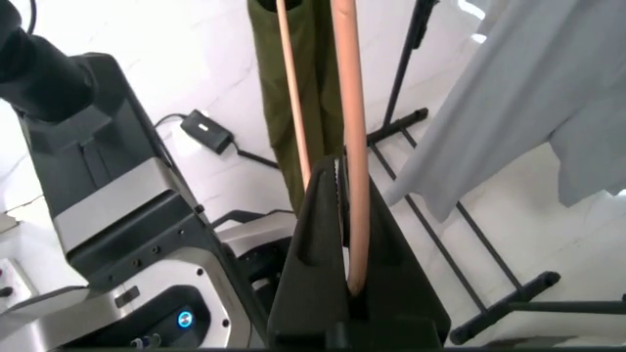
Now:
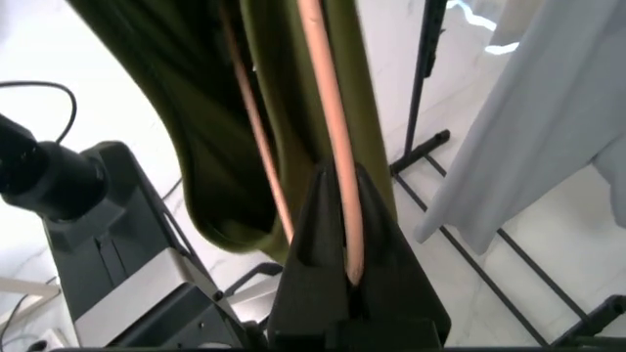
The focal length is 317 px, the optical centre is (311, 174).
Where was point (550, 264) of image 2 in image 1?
[498, 240]
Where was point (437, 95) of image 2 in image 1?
[422, 74]
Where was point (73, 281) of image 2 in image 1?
[53, 181]
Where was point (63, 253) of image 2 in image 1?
[42, 155]
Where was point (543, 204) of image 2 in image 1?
[501, 187]
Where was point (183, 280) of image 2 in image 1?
[167, 187]
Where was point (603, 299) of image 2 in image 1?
[537, 274]
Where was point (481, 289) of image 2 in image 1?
[436, 257]
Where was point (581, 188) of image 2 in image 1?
[536, 176]
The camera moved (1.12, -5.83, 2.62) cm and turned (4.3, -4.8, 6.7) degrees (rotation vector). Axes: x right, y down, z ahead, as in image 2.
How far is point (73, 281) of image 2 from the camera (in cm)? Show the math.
Match in image 1: (53, 181)
Lens distortion: too large to triangulate
Depth ≈ 38.3 cm
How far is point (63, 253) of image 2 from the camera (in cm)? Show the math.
Match in image 1: (42, 155)
Lens distortion: too large to triangulate
Depth ≈ 40.1 cm
